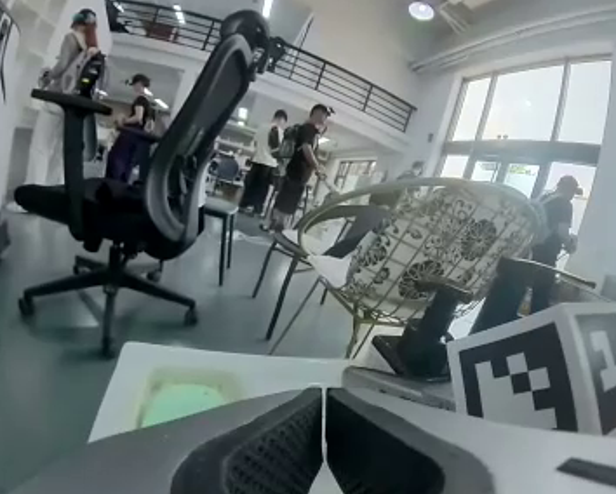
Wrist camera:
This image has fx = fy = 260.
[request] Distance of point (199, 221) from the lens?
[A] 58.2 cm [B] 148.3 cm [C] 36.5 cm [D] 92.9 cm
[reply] D
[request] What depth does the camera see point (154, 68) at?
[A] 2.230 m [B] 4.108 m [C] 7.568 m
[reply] B
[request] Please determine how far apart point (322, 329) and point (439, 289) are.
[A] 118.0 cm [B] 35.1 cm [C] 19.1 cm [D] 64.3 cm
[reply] A
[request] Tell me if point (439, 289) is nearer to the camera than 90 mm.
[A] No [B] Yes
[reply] A
